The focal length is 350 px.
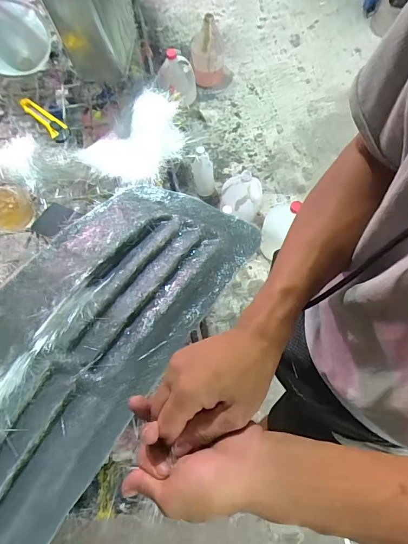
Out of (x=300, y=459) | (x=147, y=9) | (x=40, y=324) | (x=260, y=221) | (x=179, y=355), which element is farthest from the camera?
(x=147, y=9)

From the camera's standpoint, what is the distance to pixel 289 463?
27.6 centimetres

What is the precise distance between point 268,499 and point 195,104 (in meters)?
1.582

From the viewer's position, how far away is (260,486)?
0.263 metres

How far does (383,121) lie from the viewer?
297mm

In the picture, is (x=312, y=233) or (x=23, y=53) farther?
(x=23, y=53)

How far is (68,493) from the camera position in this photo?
1.394 feet

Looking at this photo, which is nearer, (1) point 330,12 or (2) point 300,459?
(2) point 300,459

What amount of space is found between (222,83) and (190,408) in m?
1.641

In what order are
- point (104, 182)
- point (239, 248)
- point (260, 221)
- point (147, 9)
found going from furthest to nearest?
point (147, 9)
point (260, 221)
point (104, 182)
point (239, 248)

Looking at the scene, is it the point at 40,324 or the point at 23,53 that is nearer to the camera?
the point at 40,324

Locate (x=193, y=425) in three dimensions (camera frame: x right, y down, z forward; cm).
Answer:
(-0.8, 12.7, 28.9)

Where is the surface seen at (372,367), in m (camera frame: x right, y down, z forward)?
(0.166, 0.095, 0.343)

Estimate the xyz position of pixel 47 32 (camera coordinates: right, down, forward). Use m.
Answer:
(-0.308, -0.470, 0.682)

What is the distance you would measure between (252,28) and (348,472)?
197.7 cm

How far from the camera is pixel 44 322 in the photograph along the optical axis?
48.8 centimetres

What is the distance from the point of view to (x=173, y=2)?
167.6 cm

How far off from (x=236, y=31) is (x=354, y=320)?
1.807 m

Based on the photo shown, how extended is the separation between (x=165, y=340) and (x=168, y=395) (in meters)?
0.202

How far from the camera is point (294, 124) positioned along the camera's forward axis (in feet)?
5.136

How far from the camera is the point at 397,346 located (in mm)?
296

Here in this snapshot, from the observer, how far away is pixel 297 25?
1.714 metres

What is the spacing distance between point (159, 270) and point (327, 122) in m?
1.375
